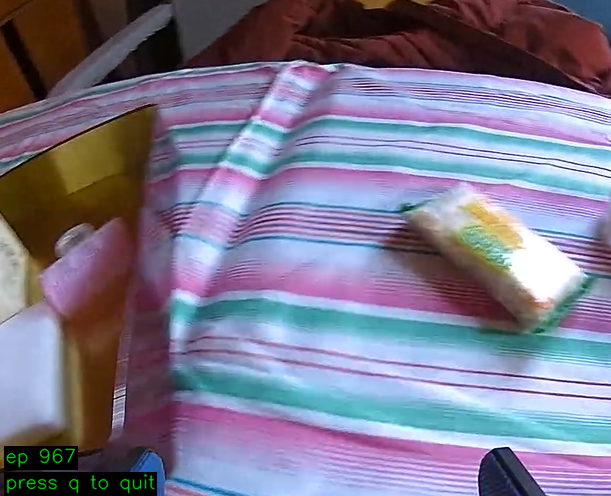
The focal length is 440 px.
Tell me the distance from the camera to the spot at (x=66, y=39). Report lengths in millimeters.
1150 mm.

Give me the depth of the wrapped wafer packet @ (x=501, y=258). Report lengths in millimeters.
210 mm.

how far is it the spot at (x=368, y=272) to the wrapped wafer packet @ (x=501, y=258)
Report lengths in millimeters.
73 mm.

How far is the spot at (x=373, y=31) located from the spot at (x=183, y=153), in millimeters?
319 mm.

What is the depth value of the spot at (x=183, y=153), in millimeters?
361 mm.

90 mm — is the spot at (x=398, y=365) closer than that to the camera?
No.

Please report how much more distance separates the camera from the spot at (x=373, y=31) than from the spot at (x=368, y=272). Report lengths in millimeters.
278 mm.

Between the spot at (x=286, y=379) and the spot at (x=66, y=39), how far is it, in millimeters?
1429 mm.

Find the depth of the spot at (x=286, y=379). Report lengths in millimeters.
203 mm.

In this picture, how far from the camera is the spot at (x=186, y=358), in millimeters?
223 mm.

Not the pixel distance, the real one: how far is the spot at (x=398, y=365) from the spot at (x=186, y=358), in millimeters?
111 mm.

